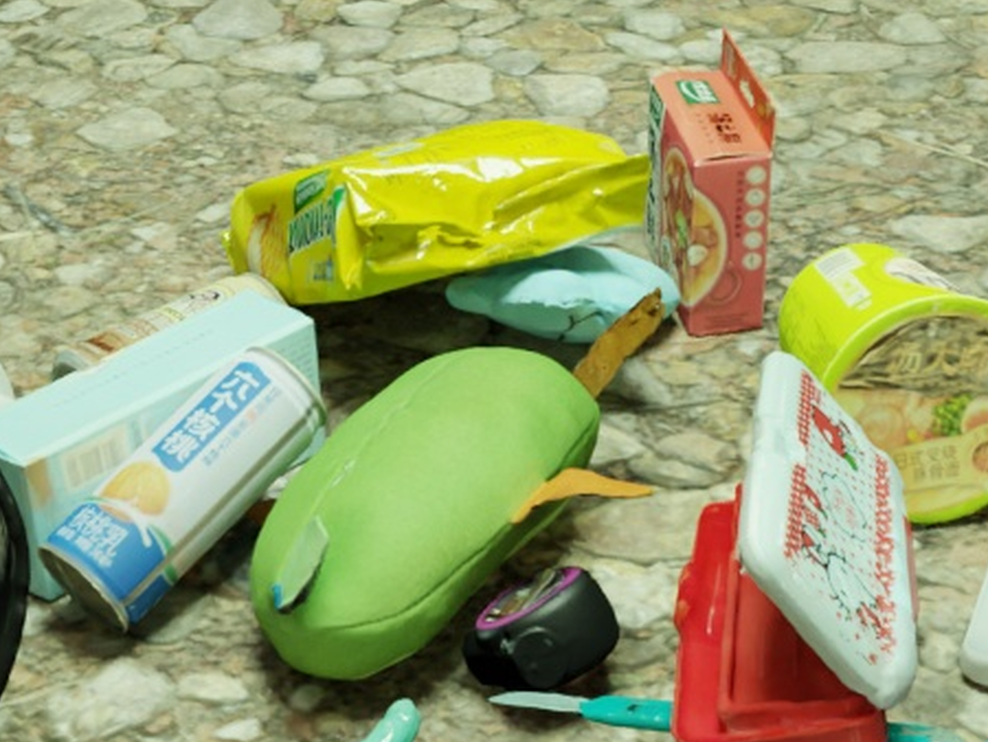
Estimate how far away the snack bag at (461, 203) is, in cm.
103.9
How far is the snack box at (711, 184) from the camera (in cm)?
108.0
